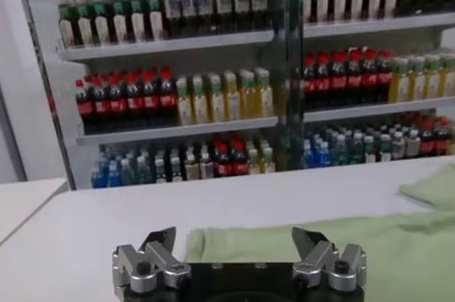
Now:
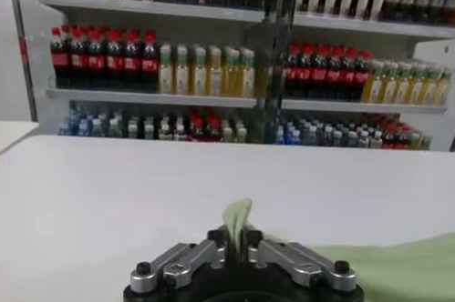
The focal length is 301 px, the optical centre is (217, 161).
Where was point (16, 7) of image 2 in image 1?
[42, 69]
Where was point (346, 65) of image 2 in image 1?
[366, 68]
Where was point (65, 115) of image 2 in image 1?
[95, 158]
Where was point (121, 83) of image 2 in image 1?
[144, 121]
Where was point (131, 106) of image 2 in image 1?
[157, 141]
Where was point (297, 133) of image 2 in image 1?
[325, 144]
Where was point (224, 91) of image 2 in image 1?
[244, 114]
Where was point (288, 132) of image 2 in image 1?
[316, 144]
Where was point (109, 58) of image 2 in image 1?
[130, 100]
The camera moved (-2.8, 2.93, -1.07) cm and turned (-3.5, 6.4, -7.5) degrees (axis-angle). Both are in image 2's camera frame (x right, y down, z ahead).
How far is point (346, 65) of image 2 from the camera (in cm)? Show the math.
In image 1: (366, 68)
Lens distortion: small
Corrected for the turn = (366, 68) rotated by (3.5, -6.4, 7.5) degrees = (340, 70)
Parallax in x = 340 - 346 = -6 px, too small to triangulate
Depth: about 135.5 cm
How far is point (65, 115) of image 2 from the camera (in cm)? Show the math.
In image 1: (95, 158)
Lens distortion: small
Corrected for the turn = (95, 158) rotated by (3.5, -6.4, 7.5) degrees = (56, 120)
Parallax in x = 56 - 65 = -9 px, too small to triangulate
Depth: about 134.0 cm
